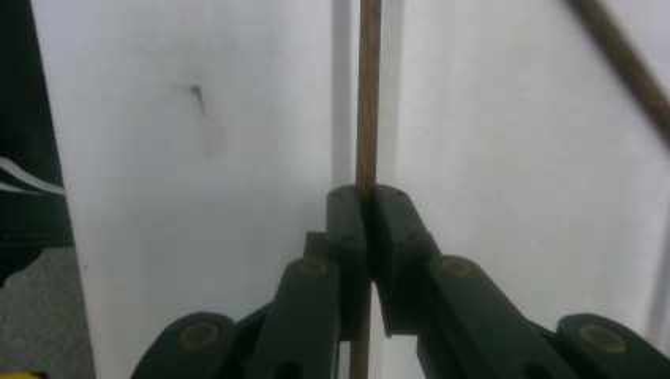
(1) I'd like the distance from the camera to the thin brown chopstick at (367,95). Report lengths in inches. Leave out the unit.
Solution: 4.4
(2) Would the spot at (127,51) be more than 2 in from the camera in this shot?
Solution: Yes
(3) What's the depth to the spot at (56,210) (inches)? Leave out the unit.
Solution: 9.6
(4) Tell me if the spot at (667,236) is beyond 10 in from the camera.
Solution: No
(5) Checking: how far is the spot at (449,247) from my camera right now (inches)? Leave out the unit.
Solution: 5.0
